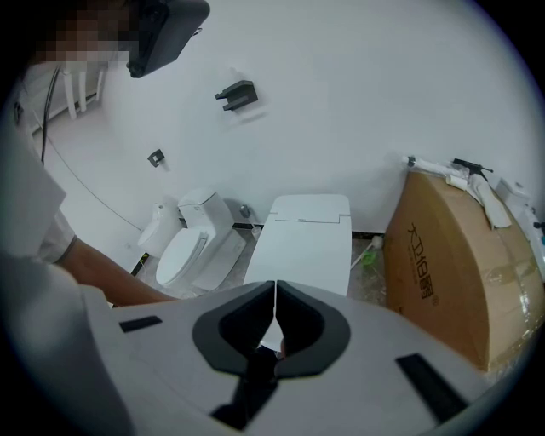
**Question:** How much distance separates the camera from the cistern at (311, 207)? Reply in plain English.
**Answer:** Roughly 629 mm.

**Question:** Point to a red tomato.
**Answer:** No red tomato in view, so I can't say.

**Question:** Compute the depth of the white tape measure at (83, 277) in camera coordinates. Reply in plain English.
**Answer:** I can't see the white tape measure here.

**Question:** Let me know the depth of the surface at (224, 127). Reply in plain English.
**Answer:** Estimated at 646 mm.

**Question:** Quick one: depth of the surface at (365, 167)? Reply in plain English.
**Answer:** 555 mm from the camera.

